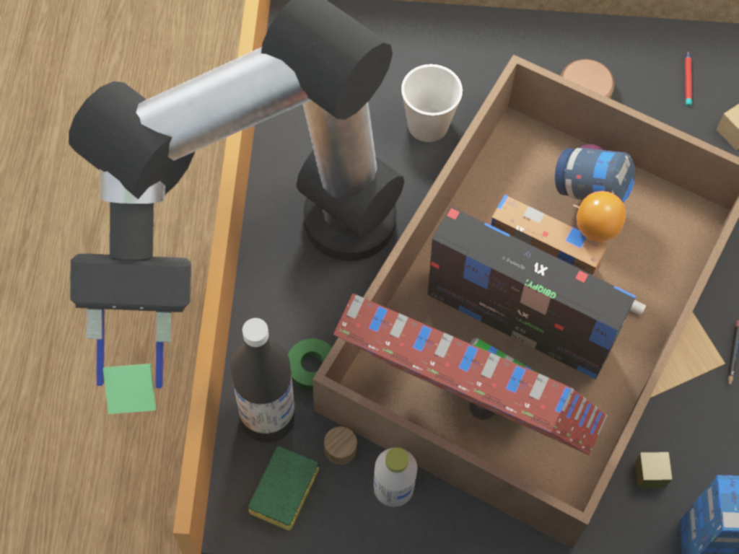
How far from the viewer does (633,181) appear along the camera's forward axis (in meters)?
1.920

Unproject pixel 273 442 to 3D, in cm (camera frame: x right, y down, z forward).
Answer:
(-13.2, 22.9, 181.8)

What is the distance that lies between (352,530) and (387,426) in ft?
0.502

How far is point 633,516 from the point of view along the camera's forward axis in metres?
1.782

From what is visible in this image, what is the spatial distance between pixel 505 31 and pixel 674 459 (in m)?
0.752

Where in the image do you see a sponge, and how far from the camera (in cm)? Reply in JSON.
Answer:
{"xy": [283, 487], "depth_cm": 176.0}

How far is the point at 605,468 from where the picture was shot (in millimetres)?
1690

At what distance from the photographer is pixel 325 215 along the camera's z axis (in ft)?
6.292

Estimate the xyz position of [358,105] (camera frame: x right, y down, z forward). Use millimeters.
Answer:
(-13, -203, 1551)

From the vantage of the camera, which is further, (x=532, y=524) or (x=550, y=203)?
(x=550, y=203)

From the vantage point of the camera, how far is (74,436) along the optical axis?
271.9 centimetres

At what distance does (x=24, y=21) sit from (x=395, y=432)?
1876mm

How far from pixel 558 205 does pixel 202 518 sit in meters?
0.710

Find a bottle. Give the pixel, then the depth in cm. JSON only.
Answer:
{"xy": [263, 384], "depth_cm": 164.1}

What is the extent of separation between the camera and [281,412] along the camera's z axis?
5.698 feet

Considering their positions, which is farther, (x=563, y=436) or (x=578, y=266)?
(x=578, y=266)

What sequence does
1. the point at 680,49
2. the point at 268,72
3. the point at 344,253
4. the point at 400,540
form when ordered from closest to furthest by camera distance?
1. the point at 268,72
2. the point at 400,540
3. the point at 344,253
4. the point at 680,49

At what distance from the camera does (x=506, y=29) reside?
2.137 metres

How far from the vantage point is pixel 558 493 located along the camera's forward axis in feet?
5.875
